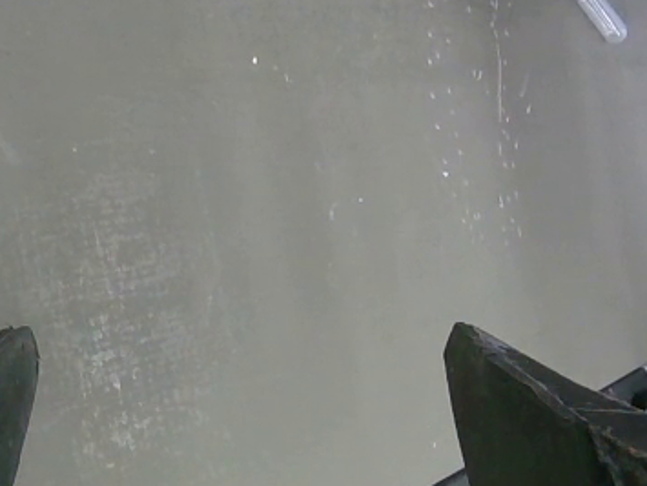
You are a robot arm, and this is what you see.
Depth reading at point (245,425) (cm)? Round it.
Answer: About 26 centimeters
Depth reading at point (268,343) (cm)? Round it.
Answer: About 27 centimeters
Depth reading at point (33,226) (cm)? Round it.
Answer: About 21 centimeters
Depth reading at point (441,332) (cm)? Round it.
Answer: About 33 centimeters
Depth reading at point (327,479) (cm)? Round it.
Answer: About 28 centimeters
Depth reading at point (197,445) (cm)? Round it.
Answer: About 25 centimeters
